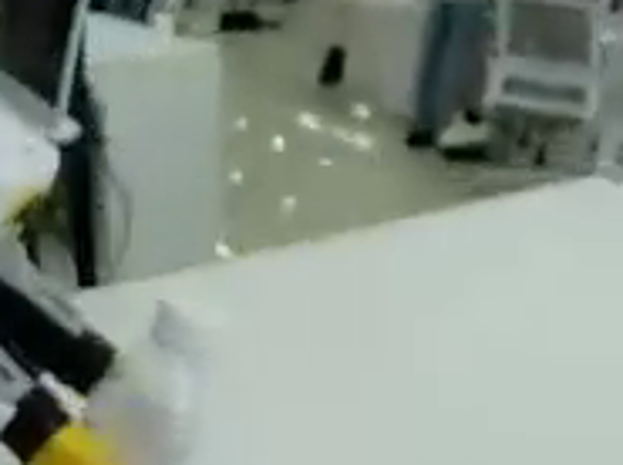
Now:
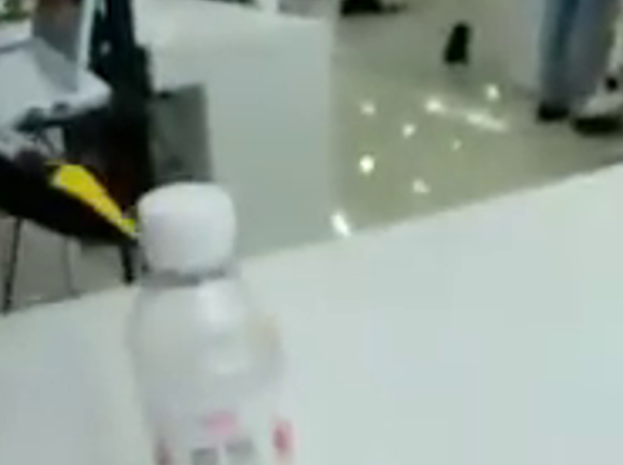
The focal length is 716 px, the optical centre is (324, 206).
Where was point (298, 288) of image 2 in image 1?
[227, 293]
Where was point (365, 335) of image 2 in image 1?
[282, 328]
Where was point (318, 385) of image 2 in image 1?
[254, 363]
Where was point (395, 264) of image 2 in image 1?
[299, 277]
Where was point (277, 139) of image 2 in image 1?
[166, 156]
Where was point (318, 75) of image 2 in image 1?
[209, 97]
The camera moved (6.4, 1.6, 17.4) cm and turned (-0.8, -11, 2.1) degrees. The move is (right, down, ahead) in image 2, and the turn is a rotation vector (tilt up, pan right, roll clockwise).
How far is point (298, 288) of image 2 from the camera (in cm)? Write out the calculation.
Same point in image 1: (227, 293)
Lens distortion: small
Without the rotation = (227, 293) rotated by (0.8, 11, -2.1) degrees = (368, 283)
Parallax in x = 368 - 298 = 70 px
Pixels from centre = 368 - 324 = 44 px
Depth = (focal length * move right - pixels from centre * move ahead) / parallax = (716 * 6.4 - 44 * 17.4) / 70 = (4582.4 - 765.6) / 70 = 3816.8 / 70 = 54.5 cm
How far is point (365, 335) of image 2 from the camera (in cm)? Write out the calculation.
Same point in image 1: (282, 328)
Lens distortion: small
Without the rotation = (282, 328) rotated by (0.8, 11, -2.1) degrees = (424, 318)
Parallax in x = 424 - 365 = 59 px
Pixels from centre = 424 - 324 = 100 px
Depth = (focal length * move right - pixels from centre * move ahead) / parallax = (716 * 6.4 - 100 * 17.4) / 59 = (4582.4 - 1740) / 59 = 2842.4 / 59 = 48.2 cm
